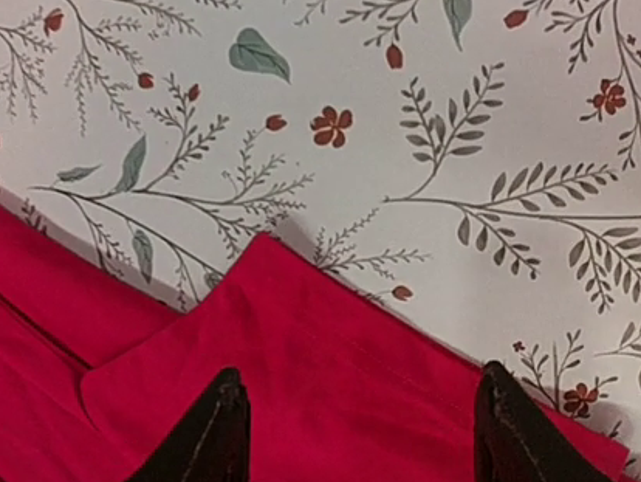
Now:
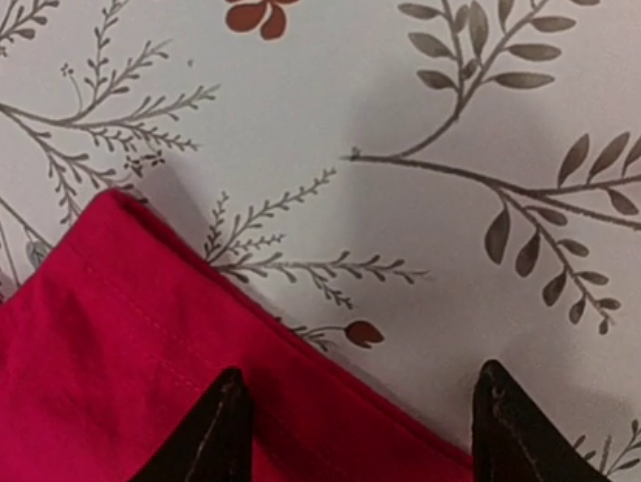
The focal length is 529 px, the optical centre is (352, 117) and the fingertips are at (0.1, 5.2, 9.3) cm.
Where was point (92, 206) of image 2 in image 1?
[252, 243]
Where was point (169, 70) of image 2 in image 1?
[286, 168]
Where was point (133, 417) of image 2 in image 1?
[276, 358]
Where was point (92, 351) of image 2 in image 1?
[254, 324]
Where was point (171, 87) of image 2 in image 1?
[288, 177]
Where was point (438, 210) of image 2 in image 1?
[432, 221]
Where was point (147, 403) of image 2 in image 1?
[285, 348]
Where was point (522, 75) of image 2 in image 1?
[465, 148]
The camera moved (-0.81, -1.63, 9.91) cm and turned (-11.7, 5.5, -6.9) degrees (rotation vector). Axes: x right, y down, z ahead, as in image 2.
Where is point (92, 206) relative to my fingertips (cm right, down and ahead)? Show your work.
Match in image 1: (252, 243)
Lens distortion: too large to triangulate
Estimated depth ≈ 9.5 cm
Right of the camera ≈ -5.2 cm
Down from the camera ≈ 1.8 cm
Offset = (right, down, depth) − fingertips = (-5.2, 1.8, 9.5) − (0.1, 5.2, 9.3) = (-5.3, -3.4, 0.2) cm
Is that point where the fingertips would close? no
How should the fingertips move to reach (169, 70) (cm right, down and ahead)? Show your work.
Match in image 1: (286, 168)
Lens distortion: too large to triangulate
Estimated depth ≈ 10.3 cm
Right of the camera = (x − centre x) × depth ÷ focal length = (169 − 352) × 10.3 ÷ 529 = -3.6 cm
Down from the camera = (y − centre y) × depth ÷ focal length = (70 − 117) × 10.3 ÷ 529 = -0.9 cm
Offset = (right, down, depth) − fingertips = (-3.6, -0.9, 10.3) − (0.1, 5.2, 9.3) = (-3.7, -6.1, 1.0) cm
Is that point where the fingertips would close? no
